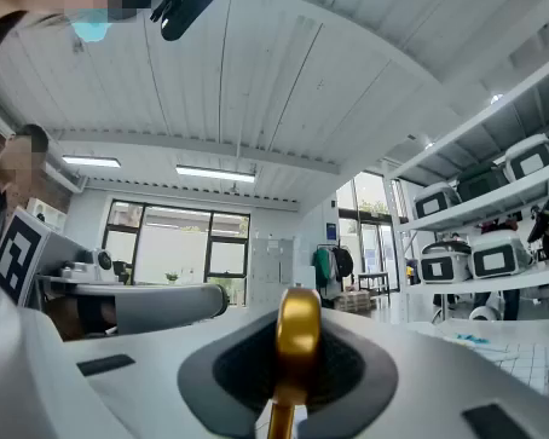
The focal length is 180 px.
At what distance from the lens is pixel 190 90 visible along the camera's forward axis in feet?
5.11

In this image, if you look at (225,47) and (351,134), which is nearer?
(225,47)

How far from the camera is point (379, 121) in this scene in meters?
1.81

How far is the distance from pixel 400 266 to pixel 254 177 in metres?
2.08

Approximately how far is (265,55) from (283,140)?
115.3cm

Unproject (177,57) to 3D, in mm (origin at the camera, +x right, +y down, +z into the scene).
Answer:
(-909, -1403, 1202)

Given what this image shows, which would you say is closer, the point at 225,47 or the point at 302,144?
the point at 225,47

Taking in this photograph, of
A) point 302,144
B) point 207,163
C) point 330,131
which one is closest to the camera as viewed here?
point 330,131

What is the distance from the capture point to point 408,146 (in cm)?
404.6

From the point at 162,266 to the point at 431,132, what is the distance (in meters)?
7.04

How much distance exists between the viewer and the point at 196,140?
2.24 meters

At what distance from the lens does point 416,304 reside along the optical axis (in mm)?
2687

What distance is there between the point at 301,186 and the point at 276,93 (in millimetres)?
2113

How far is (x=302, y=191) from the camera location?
12.304 ft

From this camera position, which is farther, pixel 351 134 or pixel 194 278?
pixel 194 278

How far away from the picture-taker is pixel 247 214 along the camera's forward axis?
417.9 centimetres

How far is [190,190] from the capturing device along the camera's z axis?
146.22 inches

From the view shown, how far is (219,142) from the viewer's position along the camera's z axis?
2.33 m

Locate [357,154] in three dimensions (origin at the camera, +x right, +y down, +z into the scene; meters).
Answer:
(1.178, -0.941, 2.356)

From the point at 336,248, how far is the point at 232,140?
9.752 ft

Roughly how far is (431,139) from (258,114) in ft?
15.64

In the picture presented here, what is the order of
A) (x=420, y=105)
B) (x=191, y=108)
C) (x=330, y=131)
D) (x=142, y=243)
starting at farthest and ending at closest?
(x=142, y=243) → (x=330, y=131) → (x=191, y=108) → (x=420, y=105)

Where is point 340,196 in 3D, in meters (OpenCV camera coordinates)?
(1.810, -0.631, 4.789)
